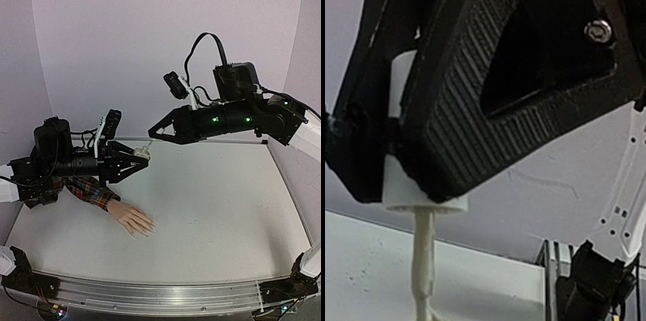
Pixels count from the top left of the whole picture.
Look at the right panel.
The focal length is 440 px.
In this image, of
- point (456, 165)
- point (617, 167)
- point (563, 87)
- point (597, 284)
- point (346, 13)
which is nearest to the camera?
point (456, 165)

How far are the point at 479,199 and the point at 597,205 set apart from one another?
0.681ft

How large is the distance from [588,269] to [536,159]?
0.789 ft

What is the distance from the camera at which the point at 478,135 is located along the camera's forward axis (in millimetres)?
77

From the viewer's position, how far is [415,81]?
0.233ft

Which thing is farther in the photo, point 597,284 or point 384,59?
point 597,284

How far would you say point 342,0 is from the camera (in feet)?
2.118

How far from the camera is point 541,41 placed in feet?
0.362

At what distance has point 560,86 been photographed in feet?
0.328

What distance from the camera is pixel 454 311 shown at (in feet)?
1.961

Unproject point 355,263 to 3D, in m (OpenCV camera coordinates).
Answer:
(-0.199, 0.158, 0.637)

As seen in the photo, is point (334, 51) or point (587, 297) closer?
point (587, 297)

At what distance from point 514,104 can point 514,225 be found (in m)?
0.697

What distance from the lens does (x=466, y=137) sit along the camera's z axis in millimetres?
75

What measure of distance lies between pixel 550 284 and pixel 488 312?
12.9 centimetres

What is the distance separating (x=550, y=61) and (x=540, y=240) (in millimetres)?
693

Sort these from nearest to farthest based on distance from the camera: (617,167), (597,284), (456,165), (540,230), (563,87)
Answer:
1. (456,165)
2. (563,87)
3. (597,284)
4. (617,167)
5. (540,230)

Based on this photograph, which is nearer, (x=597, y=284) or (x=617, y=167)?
(x=597, y=284)

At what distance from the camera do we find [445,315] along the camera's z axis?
58.6cm

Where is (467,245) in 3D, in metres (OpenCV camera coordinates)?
(-0.031, 0.154, 0.782)

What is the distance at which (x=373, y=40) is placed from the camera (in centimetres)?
8.9

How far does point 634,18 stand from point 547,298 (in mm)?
605

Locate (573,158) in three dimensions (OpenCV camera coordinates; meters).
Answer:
(0.146, -0.004, 0.720)
